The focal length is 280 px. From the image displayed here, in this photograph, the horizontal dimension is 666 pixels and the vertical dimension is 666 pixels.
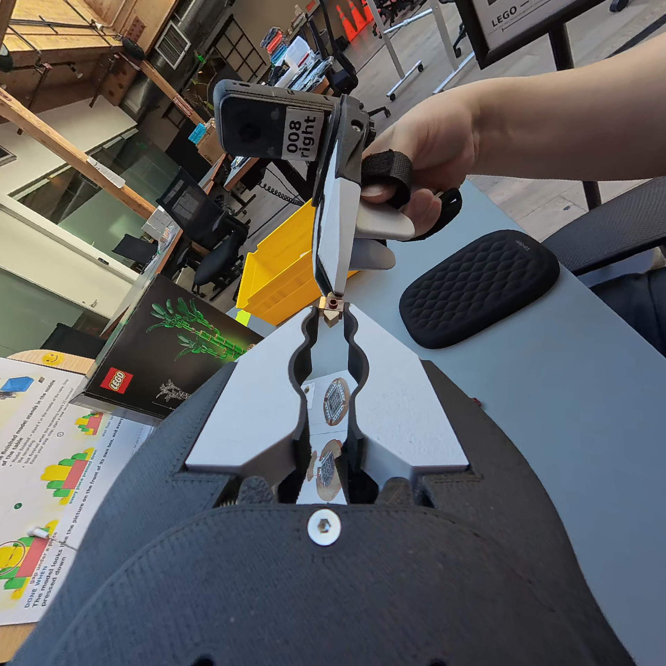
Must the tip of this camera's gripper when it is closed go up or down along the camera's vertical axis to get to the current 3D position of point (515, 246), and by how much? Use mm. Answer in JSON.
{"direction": "up", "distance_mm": 92}

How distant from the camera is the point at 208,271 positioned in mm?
2296

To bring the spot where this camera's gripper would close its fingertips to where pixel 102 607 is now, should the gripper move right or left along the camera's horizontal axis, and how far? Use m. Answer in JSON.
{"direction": "left", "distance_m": 0.034}

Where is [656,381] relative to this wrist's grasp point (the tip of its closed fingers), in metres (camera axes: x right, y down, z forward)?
(0.261, 0.054, 0.072)

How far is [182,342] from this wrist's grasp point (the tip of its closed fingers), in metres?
0.337

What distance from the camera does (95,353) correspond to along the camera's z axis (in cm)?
274.5

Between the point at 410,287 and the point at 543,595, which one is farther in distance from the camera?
the point at 410,287

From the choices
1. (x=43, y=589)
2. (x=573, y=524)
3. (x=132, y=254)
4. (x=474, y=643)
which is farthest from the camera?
(x=132, y=254)

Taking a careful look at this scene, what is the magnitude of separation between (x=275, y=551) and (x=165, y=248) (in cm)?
305.6

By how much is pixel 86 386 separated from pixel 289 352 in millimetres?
336

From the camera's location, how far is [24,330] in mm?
3419

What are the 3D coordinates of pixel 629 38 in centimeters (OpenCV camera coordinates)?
(144.1, -143.1, 135.9)

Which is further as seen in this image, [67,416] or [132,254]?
[132,254]

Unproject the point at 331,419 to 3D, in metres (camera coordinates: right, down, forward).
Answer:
(-0.002, 0.127, 0.411)

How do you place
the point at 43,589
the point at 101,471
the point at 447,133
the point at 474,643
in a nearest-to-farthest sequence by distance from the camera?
the point at 474,643
the point at 447,133
the point at 43,589
the point at 101,471

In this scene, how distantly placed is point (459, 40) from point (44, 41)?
5665 mm

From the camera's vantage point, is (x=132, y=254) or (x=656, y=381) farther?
(x=132, y=254)

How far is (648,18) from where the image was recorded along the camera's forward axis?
53.04 inches

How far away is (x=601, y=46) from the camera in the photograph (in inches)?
57.28

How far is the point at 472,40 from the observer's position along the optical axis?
0.580m

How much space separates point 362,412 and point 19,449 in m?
0.514

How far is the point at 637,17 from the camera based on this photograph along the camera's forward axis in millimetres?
1396

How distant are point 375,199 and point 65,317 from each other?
5.204 metres

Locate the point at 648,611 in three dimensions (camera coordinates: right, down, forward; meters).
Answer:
(0.198, 0.175, 0.175)

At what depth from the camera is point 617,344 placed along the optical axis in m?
0.251

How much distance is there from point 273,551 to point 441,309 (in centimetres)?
36.0

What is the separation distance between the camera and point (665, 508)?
0.191 meters
